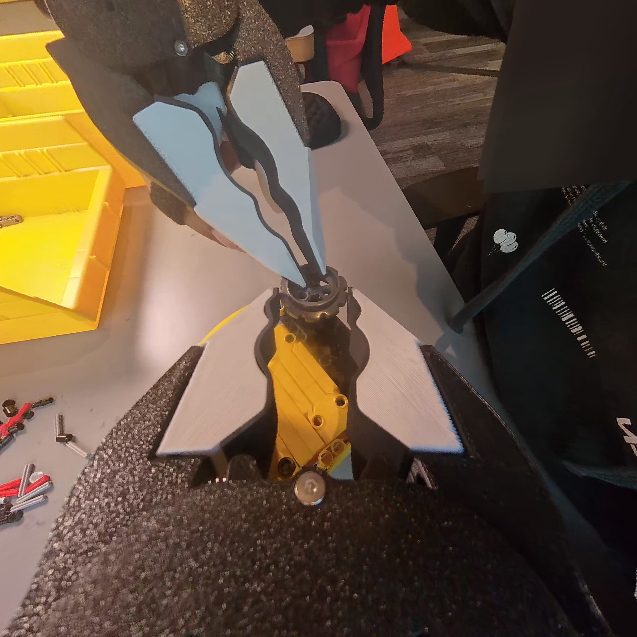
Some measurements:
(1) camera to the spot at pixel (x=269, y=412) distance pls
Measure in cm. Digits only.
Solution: 7.2
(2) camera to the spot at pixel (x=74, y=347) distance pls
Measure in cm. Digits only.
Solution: 27.4
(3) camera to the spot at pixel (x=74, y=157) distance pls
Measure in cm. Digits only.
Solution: 30.6
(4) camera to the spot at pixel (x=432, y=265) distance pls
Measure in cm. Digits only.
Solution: 30.9
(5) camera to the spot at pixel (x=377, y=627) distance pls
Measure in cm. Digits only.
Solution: 3.7
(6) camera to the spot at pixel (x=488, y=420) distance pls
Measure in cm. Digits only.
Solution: 7.0
